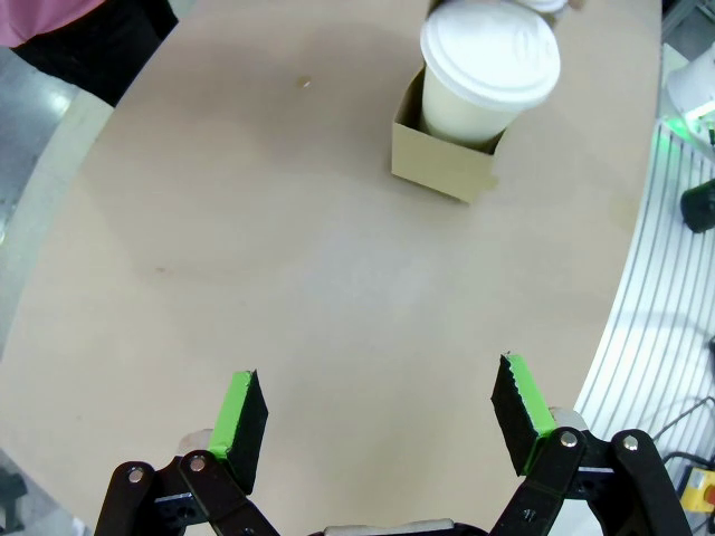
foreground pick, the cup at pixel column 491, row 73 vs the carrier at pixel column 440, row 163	The cup.
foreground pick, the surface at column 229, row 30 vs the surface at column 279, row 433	The surface at column 279, row 433.
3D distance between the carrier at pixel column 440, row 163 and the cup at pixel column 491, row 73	12 centimeters.
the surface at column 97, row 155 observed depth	39 centimeters.
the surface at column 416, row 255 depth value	38 centimeters.
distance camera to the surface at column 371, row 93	40 centimeters.
